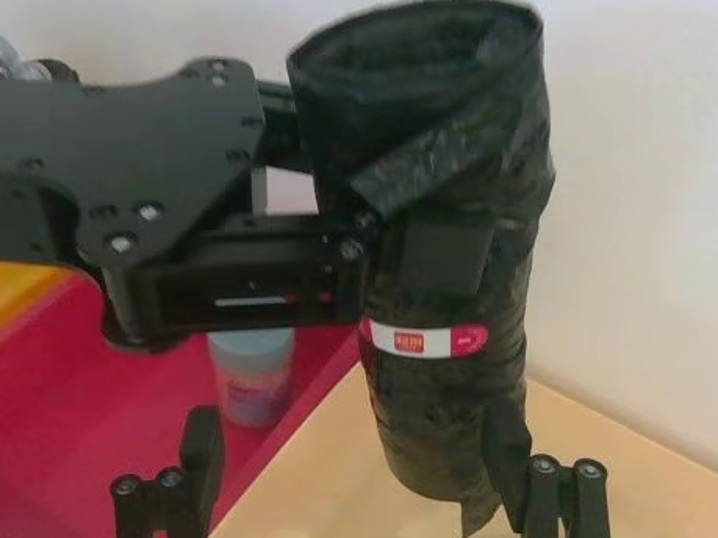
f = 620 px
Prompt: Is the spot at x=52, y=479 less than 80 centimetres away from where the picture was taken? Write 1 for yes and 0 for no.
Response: 1

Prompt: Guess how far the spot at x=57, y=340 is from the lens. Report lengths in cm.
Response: approx. 37.0 centimetres

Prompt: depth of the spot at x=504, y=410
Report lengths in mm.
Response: approx. 171 millimetres

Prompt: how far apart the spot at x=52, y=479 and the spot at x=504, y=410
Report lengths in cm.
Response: approx. 29.8 centimetres

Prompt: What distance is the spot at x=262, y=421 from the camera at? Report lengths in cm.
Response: approx. 37.6 centimetres

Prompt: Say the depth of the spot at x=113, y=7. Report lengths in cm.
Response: approx. 37.6 centimetres

